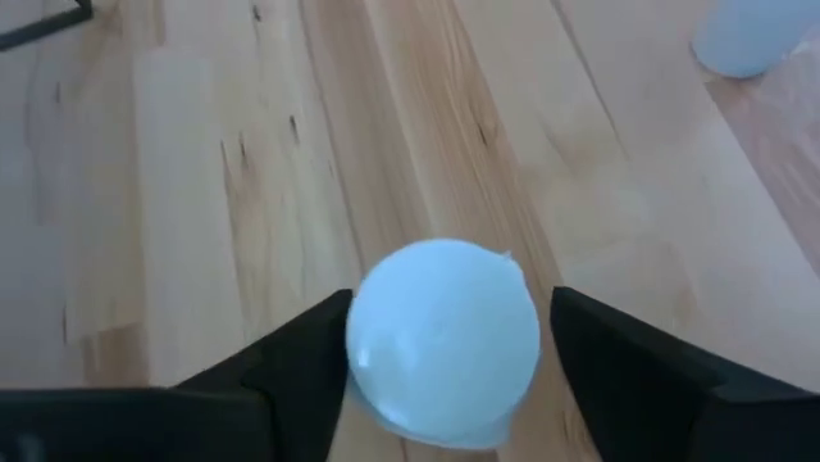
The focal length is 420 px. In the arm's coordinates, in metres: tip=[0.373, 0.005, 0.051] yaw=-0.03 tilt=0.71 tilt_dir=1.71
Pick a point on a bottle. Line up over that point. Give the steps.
Bottle: pixel (750, 32)
Spot straight below the gripper: (452, 308)
Error right in the image ≈ 0.117 m
Error up in the image ≈ 0.108 m
Image right, in the arm's axes = (cos(yaw), sin(yaw)) = (cos(-0.03), sin(-0.03)) = (1.000, -0.030)
Image up, in the arm's axes = (-sin(yaw), cos(yaw)) = (0.030, 1.000)
Move = error right · image right + error up · image up = 0.117 · (1.000, -0.030) + 0.108 · (0.030, 1.000) = (0.120, 0.104) m
New position = tip + move = (0.373, 0.005) + (0.120, 0.104) = (0.493, 0.109) m
Length of the move = √(0.120² + 0.104²) = 0.159 m
Lined up to begin with (within 0.02 m)? 0.159 ≥ 0.02, so no
